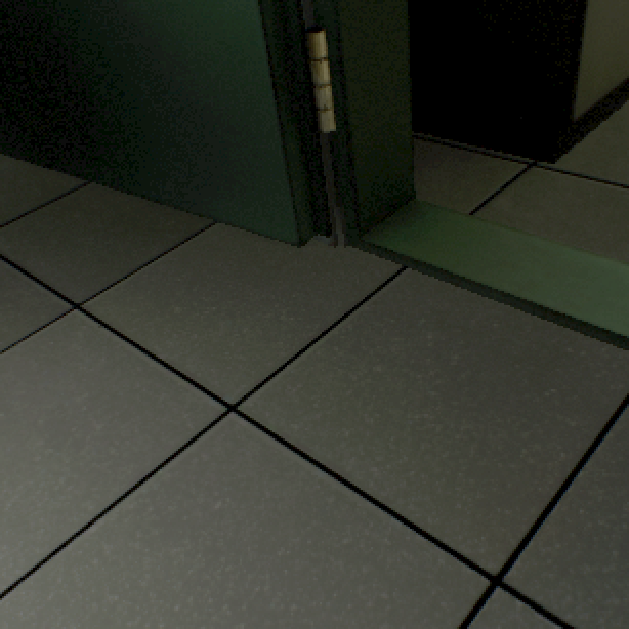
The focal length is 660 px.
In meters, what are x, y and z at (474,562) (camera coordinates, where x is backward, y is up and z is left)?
(-0.83, -0.32, -0.21)

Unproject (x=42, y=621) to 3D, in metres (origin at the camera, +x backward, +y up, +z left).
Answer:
(-0.84, -0.40, 0.35)

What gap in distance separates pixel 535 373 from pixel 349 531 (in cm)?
42

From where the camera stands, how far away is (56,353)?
50.4 inches

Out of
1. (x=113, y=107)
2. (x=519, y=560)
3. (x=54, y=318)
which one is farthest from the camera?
(x=113, y=107)

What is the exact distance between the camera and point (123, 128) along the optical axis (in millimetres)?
1554

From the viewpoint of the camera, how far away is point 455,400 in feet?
3.44

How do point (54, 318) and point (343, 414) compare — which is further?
point (54, 318)

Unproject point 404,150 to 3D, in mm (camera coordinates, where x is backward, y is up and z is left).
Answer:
(-1415, 350, -195)

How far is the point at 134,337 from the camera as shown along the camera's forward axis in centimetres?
129

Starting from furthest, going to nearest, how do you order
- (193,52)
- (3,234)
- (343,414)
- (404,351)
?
(3,234) > (193,52) > (404,351) > (343,414)

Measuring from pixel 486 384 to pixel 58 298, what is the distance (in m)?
0.93

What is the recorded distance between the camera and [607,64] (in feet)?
5.07

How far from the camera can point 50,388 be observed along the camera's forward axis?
3.95 ft

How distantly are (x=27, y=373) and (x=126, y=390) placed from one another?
219 mm

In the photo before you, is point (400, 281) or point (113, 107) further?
point (113, 107)

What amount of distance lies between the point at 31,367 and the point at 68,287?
26 cm

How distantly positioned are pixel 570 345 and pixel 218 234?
0.83 metres

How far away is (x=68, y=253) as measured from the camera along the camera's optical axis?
1.58m

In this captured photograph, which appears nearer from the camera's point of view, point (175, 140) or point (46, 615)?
point (46, 615)

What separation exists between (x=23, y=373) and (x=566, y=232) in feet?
3.69

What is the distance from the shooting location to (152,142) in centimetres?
152

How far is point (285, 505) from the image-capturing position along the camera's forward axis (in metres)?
0.94
